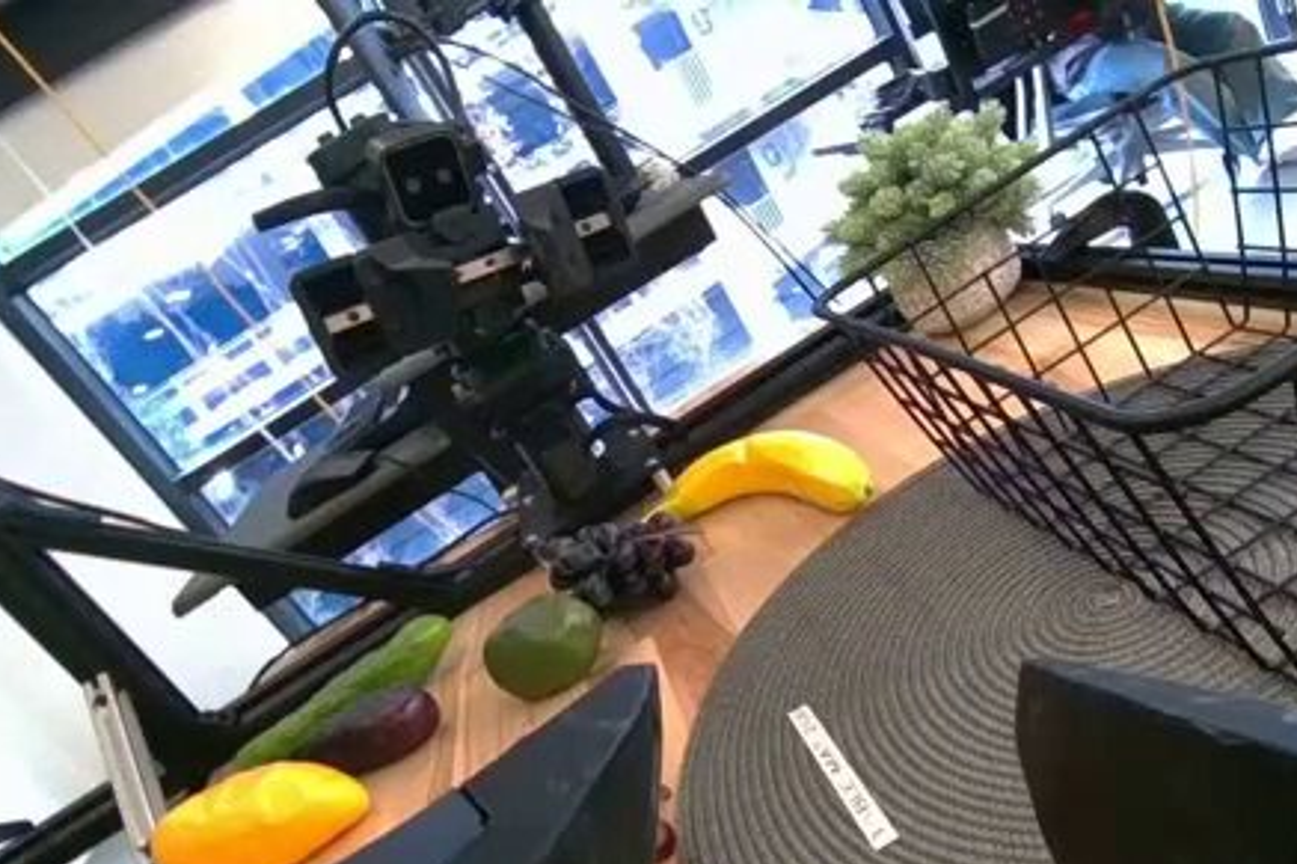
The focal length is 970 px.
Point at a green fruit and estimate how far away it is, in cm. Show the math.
Position in the image: (541, 648)
Edge pixels: (504, 687), (586, 605)
Span in pixels = sqrt((586 - 504)^2 + (687 - 605)^2) = 116 px
Physical span: about 6.5 cm
Distance = focal length * physical span / span in pixels = 970 * 6.5 / 116 = 54.4 cm
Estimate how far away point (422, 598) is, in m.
0.74
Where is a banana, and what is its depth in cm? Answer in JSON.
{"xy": [779, 461], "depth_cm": 59.1}
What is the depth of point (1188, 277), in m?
0.56
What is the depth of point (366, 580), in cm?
72.1
